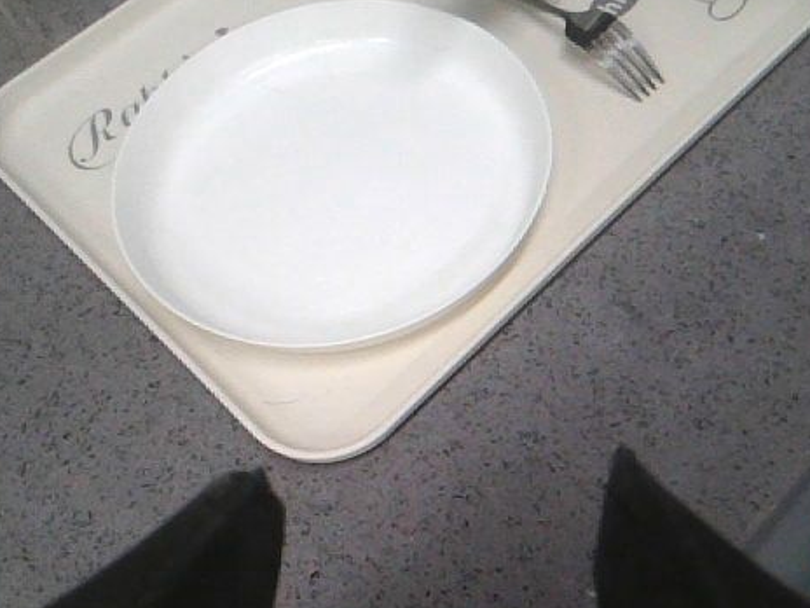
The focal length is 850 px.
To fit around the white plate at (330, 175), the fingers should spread 7.2 in.
